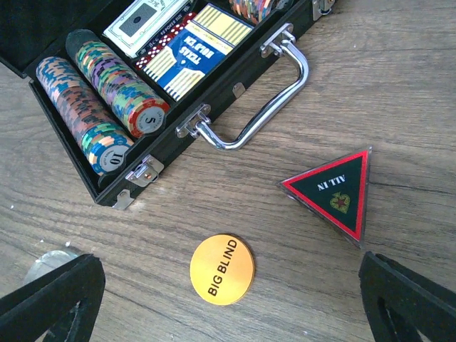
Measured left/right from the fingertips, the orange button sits 0.5 centimetres to the left.
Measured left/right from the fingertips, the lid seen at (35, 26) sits 21.5 centimetres to the left.
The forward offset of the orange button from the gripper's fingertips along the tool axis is 7.6 centimetres.
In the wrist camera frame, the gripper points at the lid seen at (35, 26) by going up.
